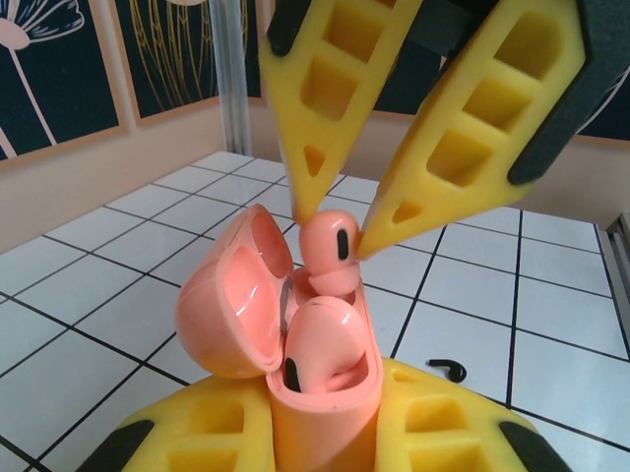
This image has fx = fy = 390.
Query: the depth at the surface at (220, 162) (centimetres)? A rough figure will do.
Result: 78
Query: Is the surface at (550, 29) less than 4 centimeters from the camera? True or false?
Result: false
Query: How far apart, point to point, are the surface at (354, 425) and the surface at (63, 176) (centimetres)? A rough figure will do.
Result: 62
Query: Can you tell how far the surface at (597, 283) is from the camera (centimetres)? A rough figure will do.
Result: 45
